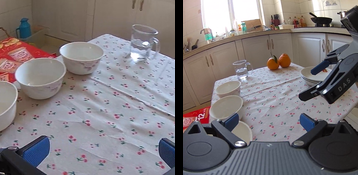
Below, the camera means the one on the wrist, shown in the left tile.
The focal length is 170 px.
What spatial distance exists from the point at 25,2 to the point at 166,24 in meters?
1.462

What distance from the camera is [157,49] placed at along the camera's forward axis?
1.472 feet

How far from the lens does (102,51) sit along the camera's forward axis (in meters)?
0.424

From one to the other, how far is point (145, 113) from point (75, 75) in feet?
0.641

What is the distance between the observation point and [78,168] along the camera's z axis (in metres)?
0.235

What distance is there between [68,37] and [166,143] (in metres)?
1.666

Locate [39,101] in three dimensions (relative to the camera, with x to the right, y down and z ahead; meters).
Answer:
(-0.101, 0.029, 0.347)

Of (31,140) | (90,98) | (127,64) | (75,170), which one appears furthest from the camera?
(127,64)

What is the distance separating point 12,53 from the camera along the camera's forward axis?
22.29 inches

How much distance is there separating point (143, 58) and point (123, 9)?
855mm

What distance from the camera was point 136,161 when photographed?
0.245 m

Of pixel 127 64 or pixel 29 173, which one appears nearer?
pixel 29 173

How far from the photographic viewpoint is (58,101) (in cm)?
35.0

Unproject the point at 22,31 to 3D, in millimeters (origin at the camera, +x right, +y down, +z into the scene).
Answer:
(-657, -562, 1558)

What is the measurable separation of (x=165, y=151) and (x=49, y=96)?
10.56 inches

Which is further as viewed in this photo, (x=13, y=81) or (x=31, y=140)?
(x=13, y=81)

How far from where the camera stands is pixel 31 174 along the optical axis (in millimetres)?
65

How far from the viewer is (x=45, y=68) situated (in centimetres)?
38.4

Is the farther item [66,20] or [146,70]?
[66,20]

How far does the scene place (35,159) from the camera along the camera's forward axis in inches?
4.17

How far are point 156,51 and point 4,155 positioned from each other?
46.5cm

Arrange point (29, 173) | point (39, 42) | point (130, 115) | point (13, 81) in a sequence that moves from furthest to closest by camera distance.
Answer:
point (39, 42) > point (13, 81) > point (130, 115) > point (29, 173)

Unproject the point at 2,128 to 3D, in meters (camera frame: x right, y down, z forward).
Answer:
(-0.151, 0.069, 0.267)
